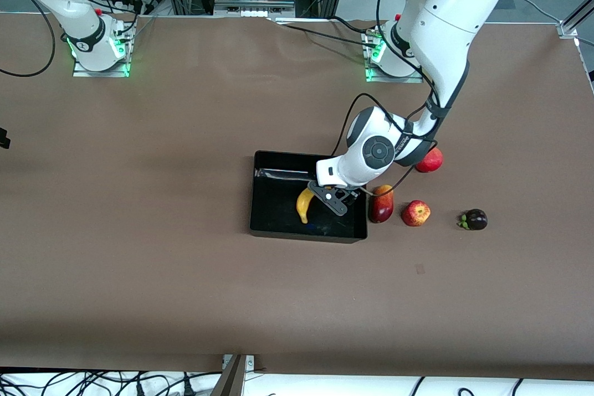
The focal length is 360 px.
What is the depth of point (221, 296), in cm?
102.2
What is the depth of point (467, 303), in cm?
101.6
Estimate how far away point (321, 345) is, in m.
0.979
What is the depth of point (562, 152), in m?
1.163
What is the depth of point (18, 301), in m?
1.013
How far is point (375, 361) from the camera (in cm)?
96.7
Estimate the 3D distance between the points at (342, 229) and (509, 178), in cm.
56.6
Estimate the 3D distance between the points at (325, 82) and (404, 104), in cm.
27.6
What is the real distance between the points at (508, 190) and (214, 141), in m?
0.937
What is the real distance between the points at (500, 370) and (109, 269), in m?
1.101
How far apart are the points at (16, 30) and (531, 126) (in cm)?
182.6
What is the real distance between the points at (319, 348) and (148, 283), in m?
0.510
